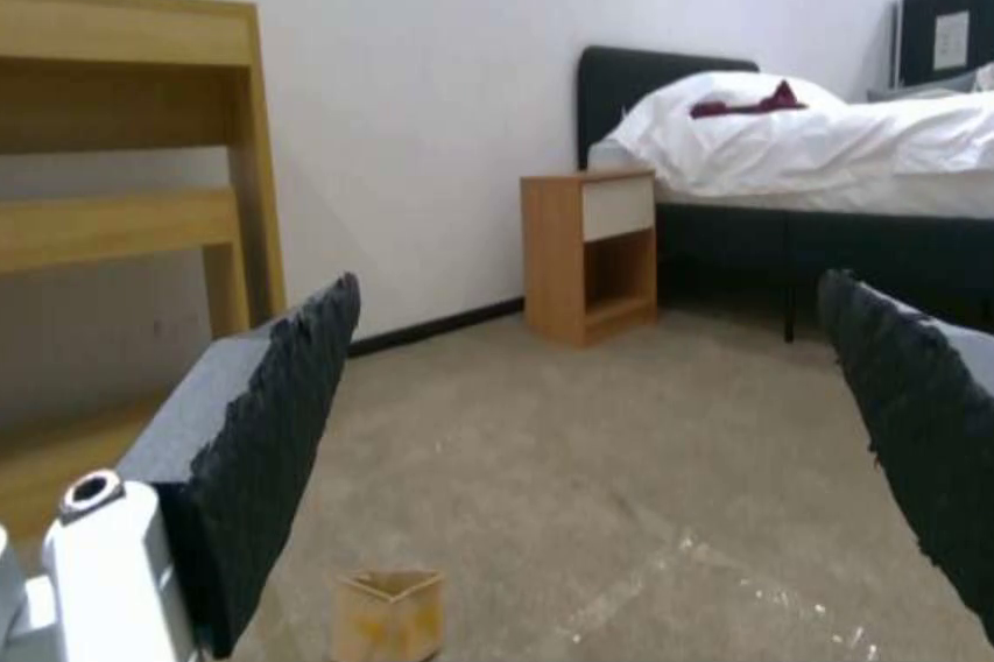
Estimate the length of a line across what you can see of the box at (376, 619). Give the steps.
Real size ≈ 14.9 cm
Edge pixels: (333, 619), (444, 619)
Size in pixels = 444 - 333 = 111 px
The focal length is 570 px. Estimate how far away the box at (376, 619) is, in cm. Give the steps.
Depth = focal length × real size / size in pixels = 570 × 14.9 / 111 = 76.5 cm
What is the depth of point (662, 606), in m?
0.848
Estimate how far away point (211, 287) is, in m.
1.533
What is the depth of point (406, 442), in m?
1.393
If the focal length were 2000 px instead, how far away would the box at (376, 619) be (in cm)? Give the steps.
Depth = focal length × real size / size in pixels = 2000 × 14.9 / 111 = 268.5 cm
